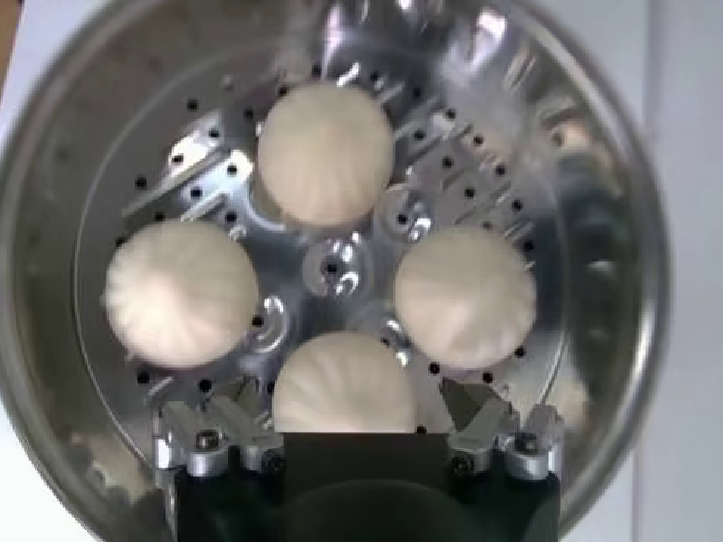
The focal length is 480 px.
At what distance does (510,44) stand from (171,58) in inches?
7.08

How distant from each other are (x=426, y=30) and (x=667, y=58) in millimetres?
338

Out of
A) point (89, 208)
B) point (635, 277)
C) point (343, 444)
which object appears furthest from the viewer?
point (89, 208)

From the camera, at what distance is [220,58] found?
27.9 centimetres

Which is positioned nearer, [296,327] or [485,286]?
[485,286]

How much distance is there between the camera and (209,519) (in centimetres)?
12.5

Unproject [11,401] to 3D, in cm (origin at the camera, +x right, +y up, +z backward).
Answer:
(-13.7, -5.1, -17.8)

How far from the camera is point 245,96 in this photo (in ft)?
0.928

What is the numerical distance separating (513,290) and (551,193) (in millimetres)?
83

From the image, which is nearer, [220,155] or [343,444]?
[343,444]

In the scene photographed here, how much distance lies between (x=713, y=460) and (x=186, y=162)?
1.482 feet

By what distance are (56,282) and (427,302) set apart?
0.190 meters

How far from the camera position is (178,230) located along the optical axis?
0.231m

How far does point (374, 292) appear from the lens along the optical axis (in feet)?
0.921

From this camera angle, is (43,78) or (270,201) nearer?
(43,78)

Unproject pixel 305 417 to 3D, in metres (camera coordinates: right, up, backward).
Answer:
(-0.027, -0.069, -0.226)

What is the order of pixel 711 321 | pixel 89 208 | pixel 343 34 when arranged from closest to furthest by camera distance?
pixel 89 208, pixel 343 34, pixel 711 321

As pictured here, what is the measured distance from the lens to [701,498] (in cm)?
39.5

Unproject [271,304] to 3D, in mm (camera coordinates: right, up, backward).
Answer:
(-52, -19, -273)

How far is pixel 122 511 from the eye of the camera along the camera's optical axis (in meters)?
0.188

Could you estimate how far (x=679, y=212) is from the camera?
443mm

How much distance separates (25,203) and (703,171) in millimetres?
501

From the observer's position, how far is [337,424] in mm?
225
